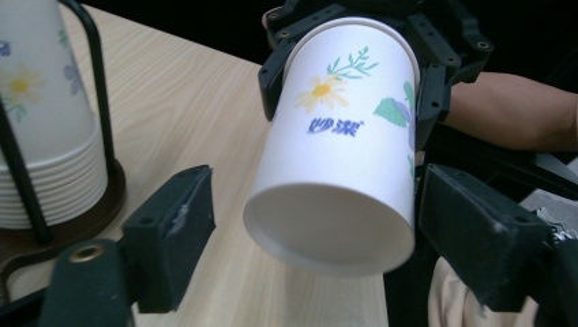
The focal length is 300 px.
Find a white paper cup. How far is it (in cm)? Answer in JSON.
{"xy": [327, 214], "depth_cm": 9.1}
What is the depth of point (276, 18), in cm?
17.4
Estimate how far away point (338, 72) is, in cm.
10.7
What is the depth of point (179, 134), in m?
0.301
